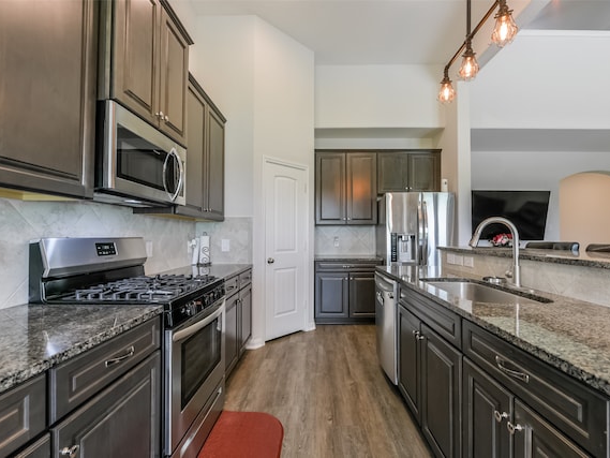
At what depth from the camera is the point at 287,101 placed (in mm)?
3752

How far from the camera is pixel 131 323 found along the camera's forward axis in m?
1.10

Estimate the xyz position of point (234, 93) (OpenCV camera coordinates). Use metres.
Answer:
(-0.79, -1.53, 3.46)

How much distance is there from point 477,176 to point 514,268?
4348 millimetres

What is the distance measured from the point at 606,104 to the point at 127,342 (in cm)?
636

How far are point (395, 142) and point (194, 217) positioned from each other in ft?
11.8

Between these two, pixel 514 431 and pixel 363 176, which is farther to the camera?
pixel 363 176

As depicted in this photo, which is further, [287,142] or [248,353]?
[287,142]

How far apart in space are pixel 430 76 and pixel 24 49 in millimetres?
4683

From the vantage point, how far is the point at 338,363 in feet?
9.43

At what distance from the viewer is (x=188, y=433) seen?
152 cm

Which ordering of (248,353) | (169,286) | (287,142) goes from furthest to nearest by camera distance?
1. (287,142)
2. (248,353)
3. (169,286)

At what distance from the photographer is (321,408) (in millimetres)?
2152

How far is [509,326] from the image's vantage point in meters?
0.96

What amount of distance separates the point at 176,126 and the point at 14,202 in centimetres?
92

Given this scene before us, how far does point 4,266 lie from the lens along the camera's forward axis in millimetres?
1293

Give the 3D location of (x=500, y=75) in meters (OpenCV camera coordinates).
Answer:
(2.84, -2.23, 4.29)

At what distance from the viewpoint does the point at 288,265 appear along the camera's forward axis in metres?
3.66

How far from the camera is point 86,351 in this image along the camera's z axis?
0.91m

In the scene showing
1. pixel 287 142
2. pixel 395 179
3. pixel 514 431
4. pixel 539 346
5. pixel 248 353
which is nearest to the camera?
pixel 539 346

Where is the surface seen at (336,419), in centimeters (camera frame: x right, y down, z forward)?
(21, 127, 201)

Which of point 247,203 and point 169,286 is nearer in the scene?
point 169,286

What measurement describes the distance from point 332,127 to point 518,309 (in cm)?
376
